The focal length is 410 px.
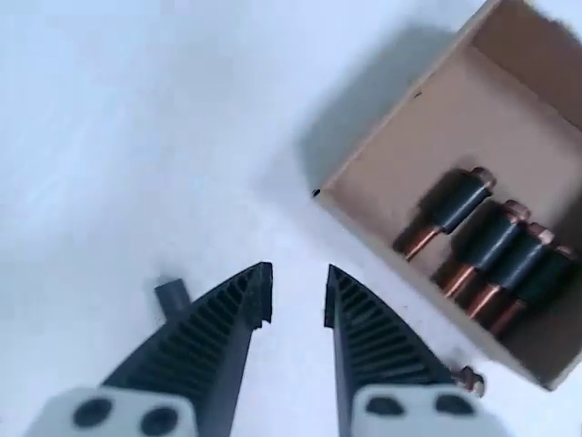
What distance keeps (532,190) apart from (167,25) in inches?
9.73

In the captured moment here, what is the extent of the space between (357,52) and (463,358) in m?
0.198

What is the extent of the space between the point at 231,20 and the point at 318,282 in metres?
0.172

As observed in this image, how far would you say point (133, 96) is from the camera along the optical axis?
0.835 feet

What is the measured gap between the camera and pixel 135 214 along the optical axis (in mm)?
250

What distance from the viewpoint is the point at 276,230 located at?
250 millimetres

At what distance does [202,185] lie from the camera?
0.251 metres

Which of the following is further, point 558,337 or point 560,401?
point 560,401

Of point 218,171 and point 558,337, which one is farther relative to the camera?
point 218,171

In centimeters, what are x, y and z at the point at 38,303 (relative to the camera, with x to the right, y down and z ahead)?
(-15.6, 5.1, 24.5)

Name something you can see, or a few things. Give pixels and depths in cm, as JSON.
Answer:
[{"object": "copper bolt", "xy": [468, 377], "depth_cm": 23.4}, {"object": "cardboard box", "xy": [427, 137], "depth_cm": 25.2}]

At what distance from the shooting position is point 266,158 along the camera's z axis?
0.252m

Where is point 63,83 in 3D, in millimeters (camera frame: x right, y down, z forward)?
(-147, -84, 256)

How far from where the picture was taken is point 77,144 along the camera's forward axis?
0.829ft

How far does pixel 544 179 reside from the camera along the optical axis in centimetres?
25.1

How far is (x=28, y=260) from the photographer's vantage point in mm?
247

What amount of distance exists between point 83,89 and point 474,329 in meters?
0.265
